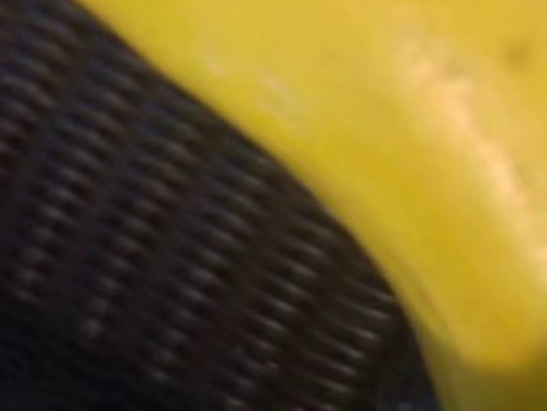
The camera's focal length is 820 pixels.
10 inches — is pixel 43,379 closer than that to the camera?
yes
Estimate the camera's range to pixel 378,395. Answer in inches. Roughly is fine.
9
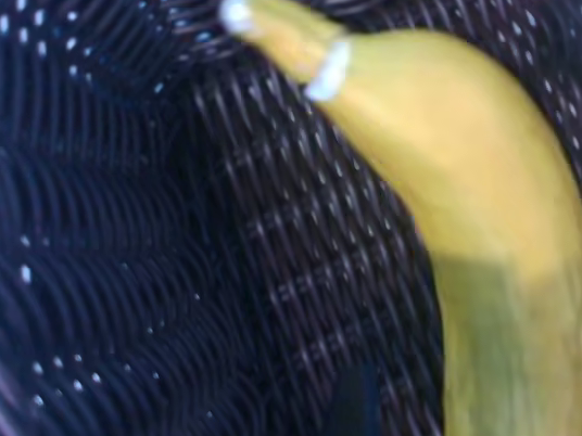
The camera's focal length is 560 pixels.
2.9 inches — is pixel 327,363 closer than that to the camera?
no
Estimate the camera's range to pixel 263,120. Answer in inches. Roughly is fine.
6
